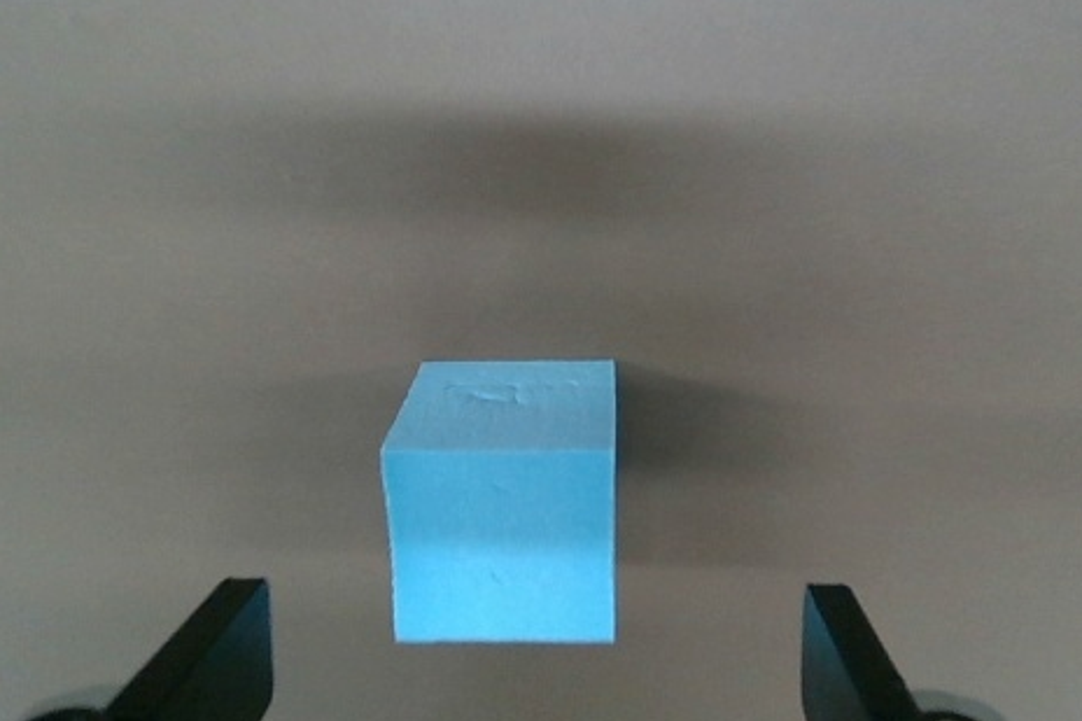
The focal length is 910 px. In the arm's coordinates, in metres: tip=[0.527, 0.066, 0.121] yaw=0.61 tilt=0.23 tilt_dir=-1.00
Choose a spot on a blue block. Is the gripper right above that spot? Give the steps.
Blue block: pixel (500, 449)
Spot straight below the gripper: (553, 470)
Gap right in the picture ~ -0.012 m
Gap up in the picture ~ 0.004 m
Picture right, in the arm's axes = (cos(yaw), sin(yaw)) = (cos(0.61), sin(0.61)) = (0.820, 0.573)
Picture up, in the arm's axes = (-sin(yaw), cos(yaw)) = (-0.573, 0.820)
Move = gap right * picture right + gap up * picture up = -0.012 * (0.820, 0.573) + 0.004 * (-0.573, 0.820) = (-0.012, -0.004) m
Target = tip + move = (0.527, 0.066) + (-0.012, -0.004) = (0.515, 0.062) m
Distance to move = sqrt((-0.012)**2 + (-0.004)**2) = 0.013 m
Lined up (within 0.02 m)? 0.013 < 0.02, so yes
